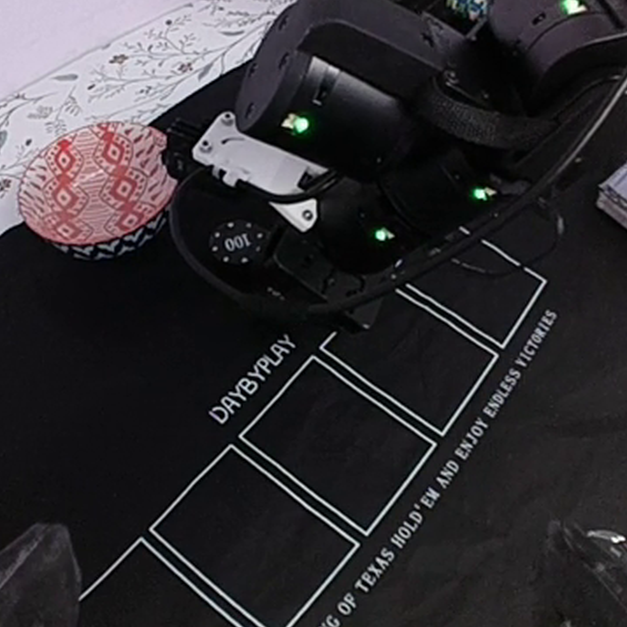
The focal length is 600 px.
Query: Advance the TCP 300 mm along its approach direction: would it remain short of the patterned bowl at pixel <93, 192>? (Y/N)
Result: Y
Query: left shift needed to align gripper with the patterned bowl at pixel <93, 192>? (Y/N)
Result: Y
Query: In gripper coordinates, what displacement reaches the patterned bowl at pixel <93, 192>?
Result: left: 161 mm, down: 55 mm and forward: 355 mm
